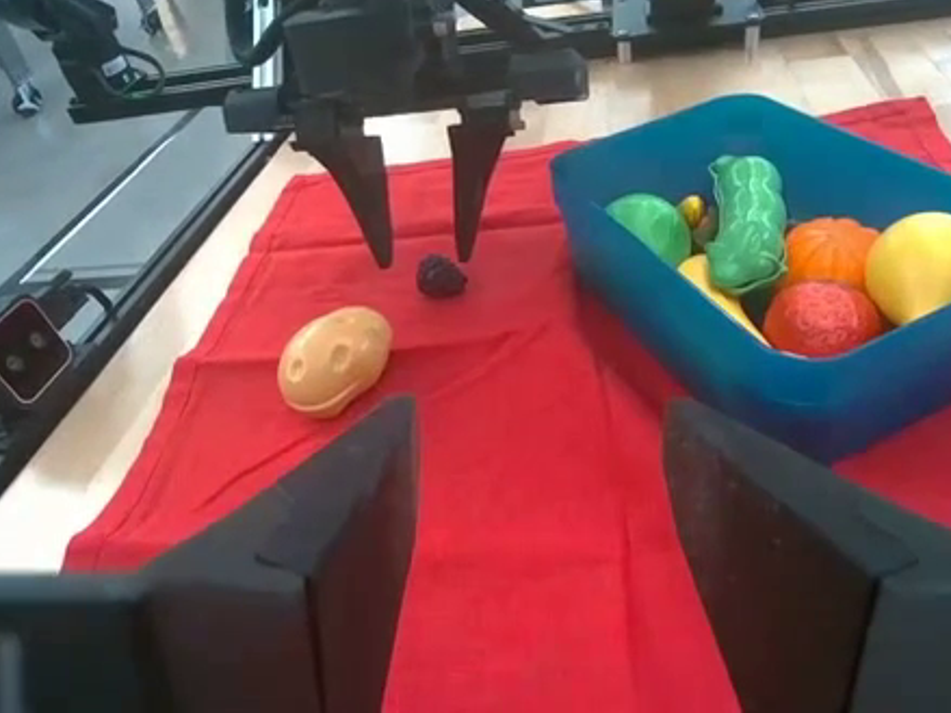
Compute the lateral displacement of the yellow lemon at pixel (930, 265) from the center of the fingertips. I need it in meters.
right 0.155 m

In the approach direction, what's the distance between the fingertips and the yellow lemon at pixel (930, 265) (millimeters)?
152 mm

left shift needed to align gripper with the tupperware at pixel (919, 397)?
no

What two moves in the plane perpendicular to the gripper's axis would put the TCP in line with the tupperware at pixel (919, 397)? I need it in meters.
right 0.148 m, down 0.059 m

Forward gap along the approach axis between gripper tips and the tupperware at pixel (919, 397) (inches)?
5.2 in

